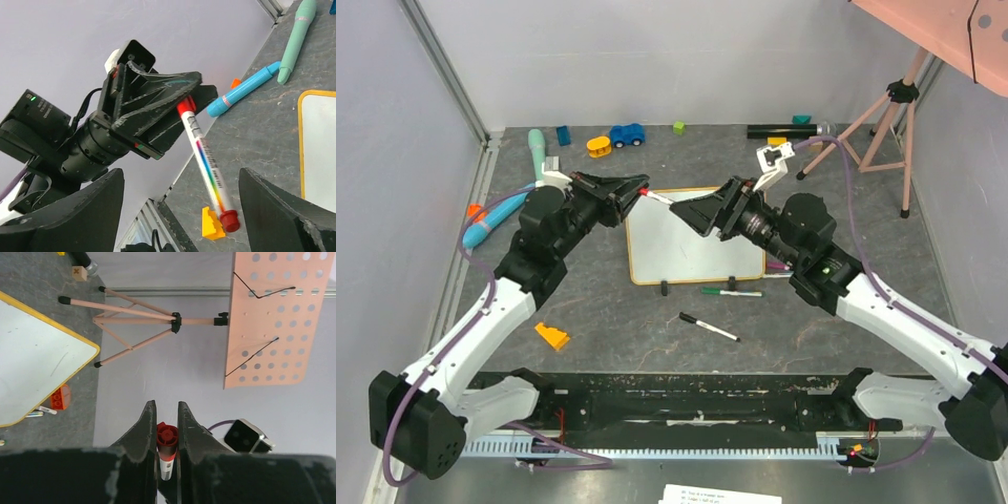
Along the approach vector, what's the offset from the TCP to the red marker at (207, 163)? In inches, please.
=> 0.4 inches
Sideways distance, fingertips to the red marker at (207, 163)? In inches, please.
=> right by 0.6 inches
